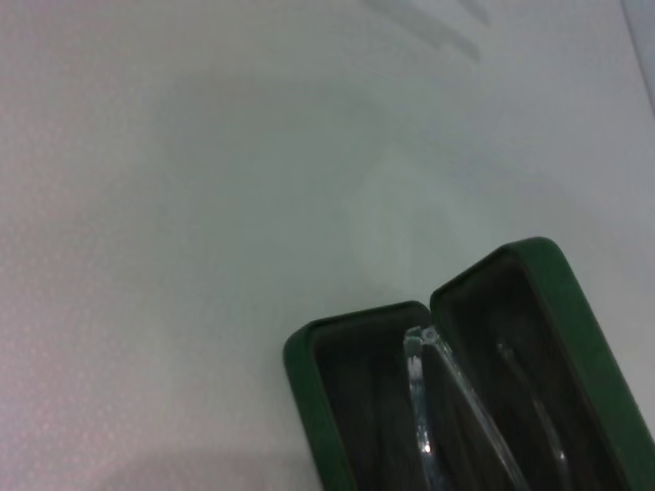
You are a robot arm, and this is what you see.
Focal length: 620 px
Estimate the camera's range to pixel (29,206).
7.8 inches
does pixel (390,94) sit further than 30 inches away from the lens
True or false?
false
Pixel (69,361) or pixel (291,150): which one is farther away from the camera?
pixel (291,150)
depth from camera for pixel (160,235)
8.6 inches
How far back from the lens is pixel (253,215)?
9.6 inches
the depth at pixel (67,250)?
7.8 inches
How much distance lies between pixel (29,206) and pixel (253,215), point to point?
3.1 inches
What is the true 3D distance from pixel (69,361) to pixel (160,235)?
2.1 inches
